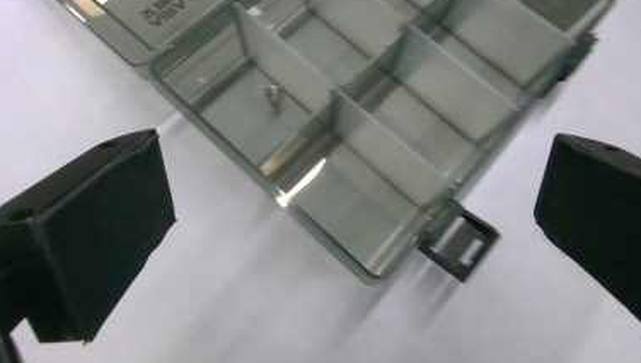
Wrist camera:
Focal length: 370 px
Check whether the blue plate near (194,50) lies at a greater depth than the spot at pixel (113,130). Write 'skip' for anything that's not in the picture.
skip
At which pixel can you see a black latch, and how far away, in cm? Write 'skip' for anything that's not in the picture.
(457,247), 15.3 centimeters
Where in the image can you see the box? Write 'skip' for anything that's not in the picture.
(381,109)
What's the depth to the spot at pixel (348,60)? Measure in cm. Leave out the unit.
20.8
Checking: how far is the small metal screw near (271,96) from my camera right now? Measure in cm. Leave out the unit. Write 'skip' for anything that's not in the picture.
19.3
